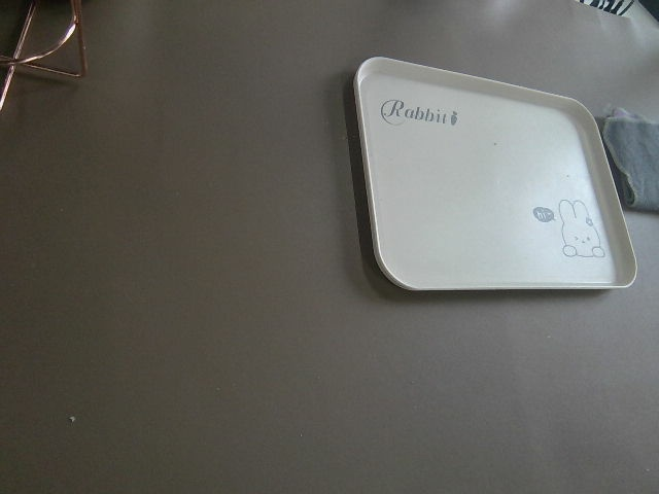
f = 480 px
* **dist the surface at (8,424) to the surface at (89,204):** 14 cm
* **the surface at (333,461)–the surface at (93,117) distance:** 29 cm
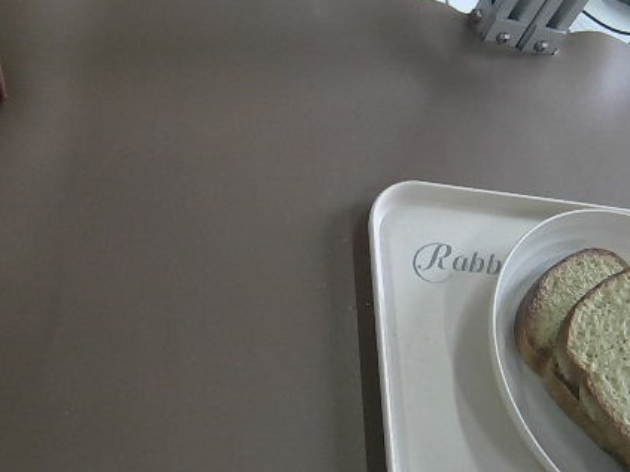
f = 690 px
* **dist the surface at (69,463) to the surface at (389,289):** 19 cm
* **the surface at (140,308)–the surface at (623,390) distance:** 25 cm
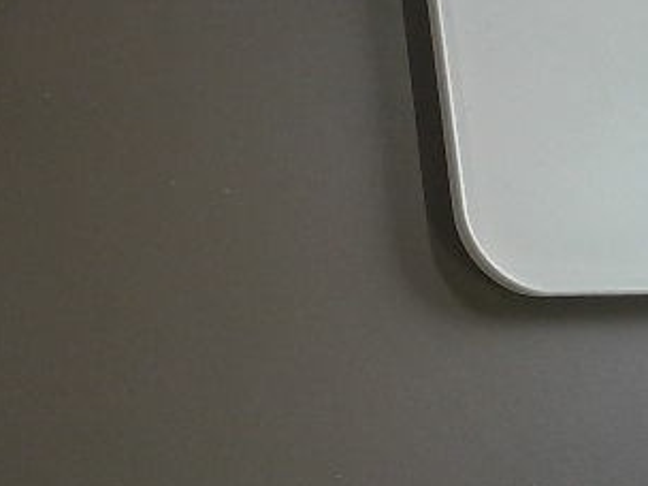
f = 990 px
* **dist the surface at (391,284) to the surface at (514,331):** 5 cm
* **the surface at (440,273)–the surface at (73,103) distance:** 15 cm
